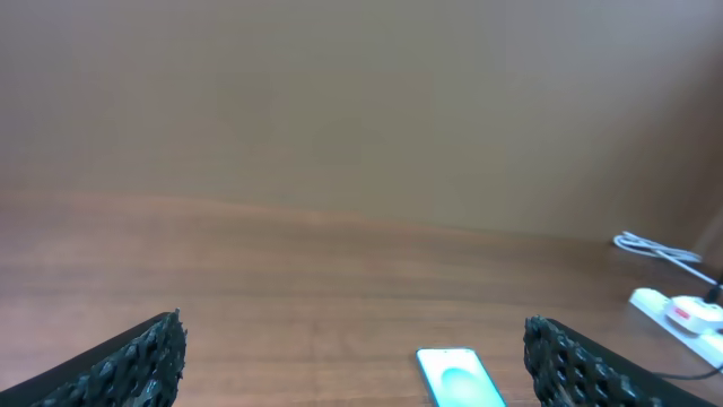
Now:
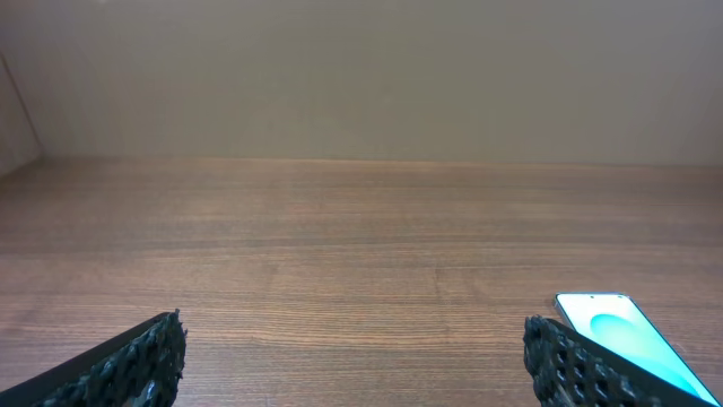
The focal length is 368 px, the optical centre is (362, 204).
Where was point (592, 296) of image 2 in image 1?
[445, 351]
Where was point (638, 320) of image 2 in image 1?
[479, 372]
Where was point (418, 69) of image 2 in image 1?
[315, 130]
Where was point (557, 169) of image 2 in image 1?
[431, 231]
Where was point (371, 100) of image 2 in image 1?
[267, 151]
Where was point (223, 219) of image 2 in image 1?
[85, 263]
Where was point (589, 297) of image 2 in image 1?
[443, 352]
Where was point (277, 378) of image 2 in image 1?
out of view
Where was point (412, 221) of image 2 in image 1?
[296, 274]
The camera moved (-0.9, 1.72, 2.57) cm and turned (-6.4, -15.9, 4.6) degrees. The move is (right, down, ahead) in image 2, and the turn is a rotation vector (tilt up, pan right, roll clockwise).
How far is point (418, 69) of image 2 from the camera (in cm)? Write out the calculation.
Match in image 1: (315, 130)
Lens distortion: small
Corrected for the turn = (315, 130) rotated by (6.4, 15.9, -4.6) degrees = (410, 86)
Parallax in y = 86 − 69 = 17 px
Pixels from centre = 86 − 204 = -118 px
Depth = (focal length × move down − pixels from centre × move ahead) / parallax = (368 × 1.72 − (-118) × 2.57) / 17 = (632.96 − (-303.26)) / 17 = 936.22 / 17 = 55.1 cm
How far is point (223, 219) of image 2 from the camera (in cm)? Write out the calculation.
Match in image 1: (85, 263)
Lens distortion: small
Corrected for the turn = (85, 263) rotated by (6.4, 15.9, -4.6) degrees = (226, 231)
Parallax in y = 231 − 219 = 12 px
Pixels from centre = 231 − 204 = 27 px
Depth = (focal length × move down − pixels from centre × move ahead) / parallax = (368 × 1.72 − 27 × 2.57) / 12 = (632.96 − 69.39) / 12 = 563.57 / 12 = 47.0 cm
